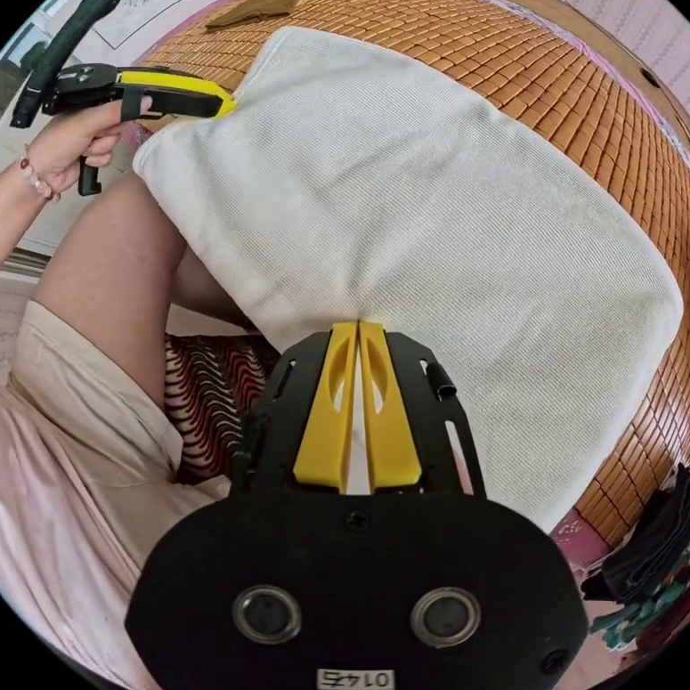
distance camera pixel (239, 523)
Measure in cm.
around 4.6 cm
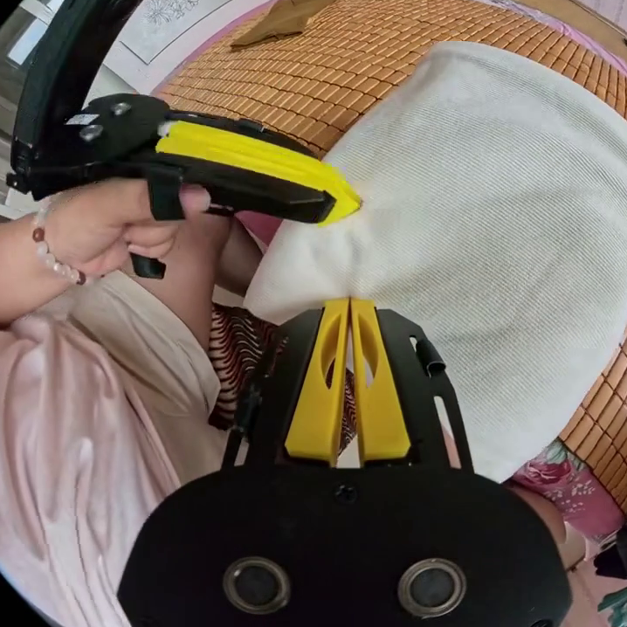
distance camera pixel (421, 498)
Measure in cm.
around 4.2 cm
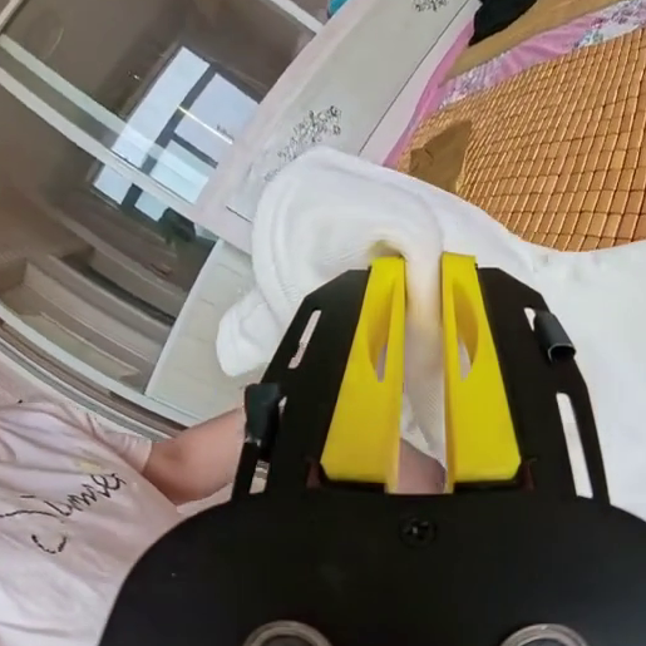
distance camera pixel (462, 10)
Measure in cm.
around 106.1 cm
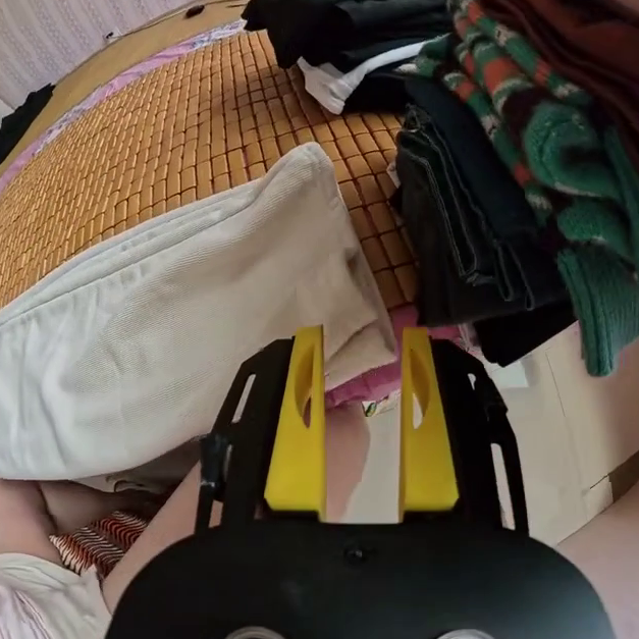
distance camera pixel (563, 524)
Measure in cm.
around 52.3 cm
